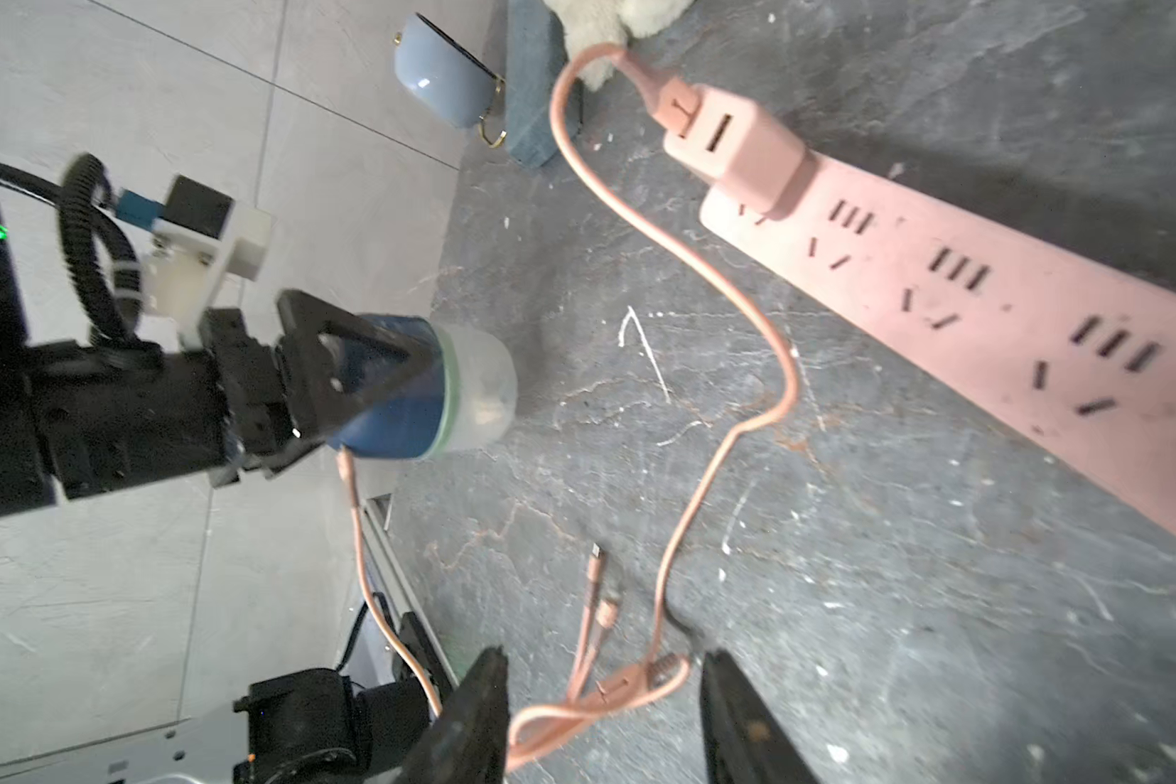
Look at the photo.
The physical length of the plug at 736,146 comes to roughly 5 cm.
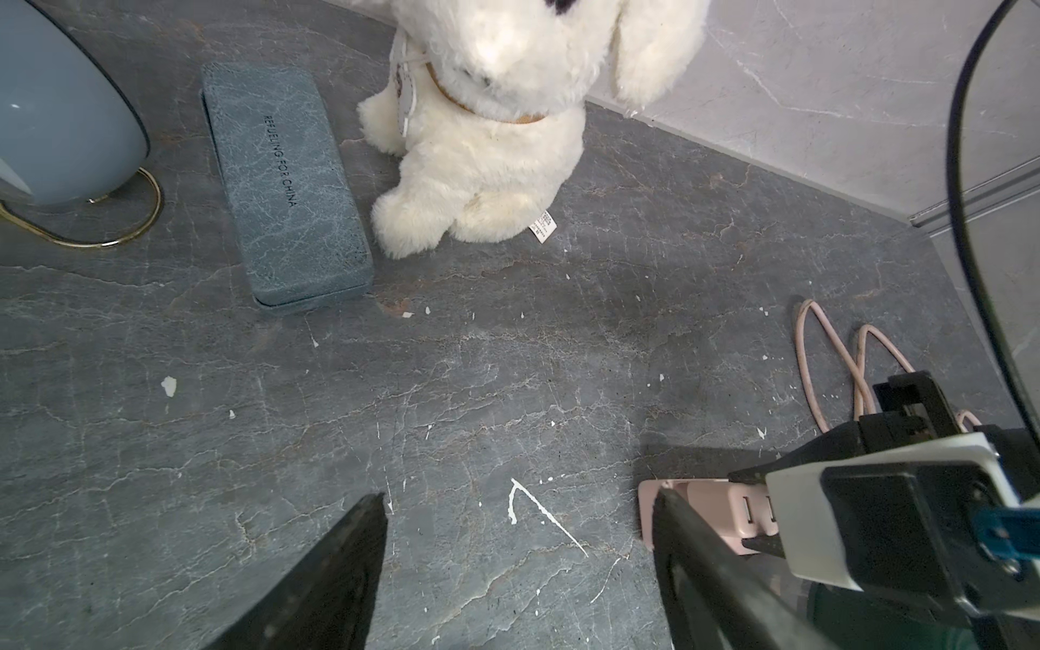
The physical length of the blue-grey case comes to roughly 16 cm.
